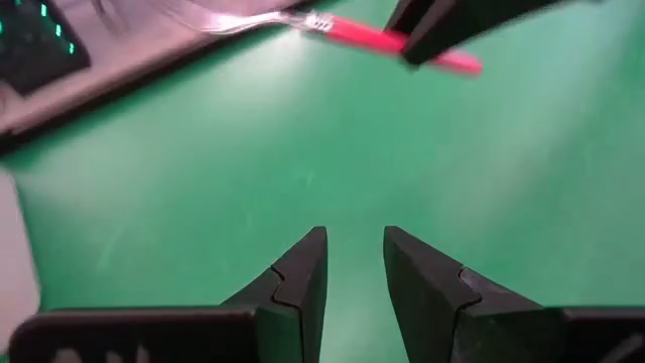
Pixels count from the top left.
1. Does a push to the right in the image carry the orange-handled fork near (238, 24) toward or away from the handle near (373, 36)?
Toward.
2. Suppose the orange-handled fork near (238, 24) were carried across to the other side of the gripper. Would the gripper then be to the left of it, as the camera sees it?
Yes.
